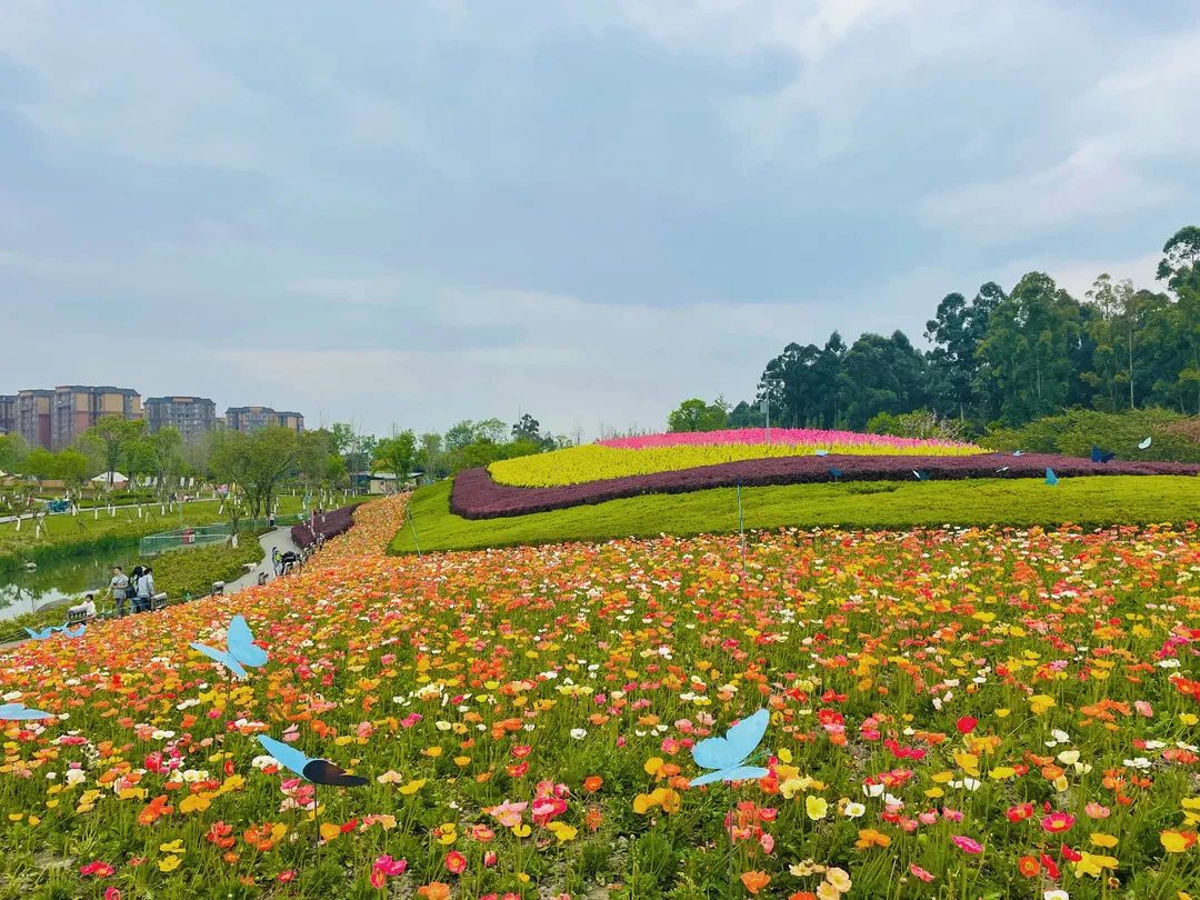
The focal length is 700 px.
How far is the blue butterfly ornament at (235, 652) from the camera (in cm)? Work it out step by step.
Endpoints: (193, 649), (243, 616)
Physical size ≈ 26.1 cm
Size in pixels = √((243 - 193)² + (649 - 616)²) = 60 px
Distance from the camera = focal length × physical size / size in pixels = 700 × 26.1 / 60 = 304.5 cm
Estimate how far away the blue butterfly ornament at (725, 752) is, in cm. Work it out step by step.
Endpoints: (690, 786), (768, 710)
Physical size ≈ 29.9 cm
Size in pixels = √((768 - 690)² + (786 - 710)²) = 109 px
Distance from the camera = focal length × physical size / size in pixels = 700 × 29.9 / 109 = 192.0 cm
